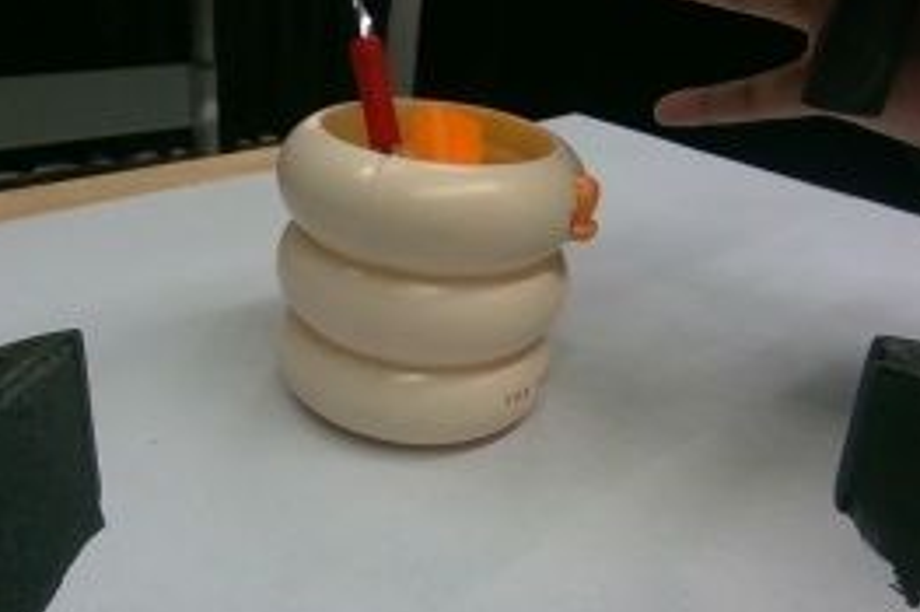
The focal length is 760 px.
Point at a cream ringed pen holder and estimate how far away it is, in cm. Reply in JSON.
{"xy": [418, 253], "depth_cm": 22.4}
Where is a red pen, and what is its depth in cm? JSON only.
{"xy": [365, 50], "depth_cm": 26.6}
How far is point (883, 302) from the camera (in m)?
0.41
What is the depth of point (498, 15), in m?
1.44
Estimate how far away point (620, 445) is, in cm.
27.7
